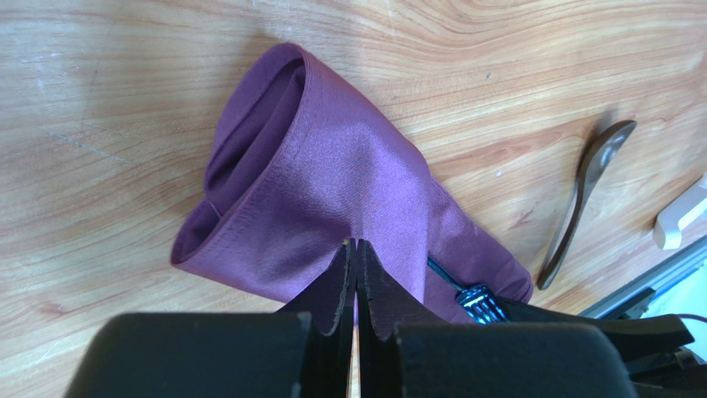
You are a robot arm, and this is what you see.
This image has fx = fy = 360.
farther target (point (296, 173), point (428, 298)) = Point (428, 298)
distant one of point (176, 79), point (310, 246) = Point (310, 246)
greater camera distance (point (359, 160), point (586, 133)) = Point (586, 133)
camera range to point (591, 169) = 9.8 inches
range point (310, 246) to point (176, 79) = 2.8 inches
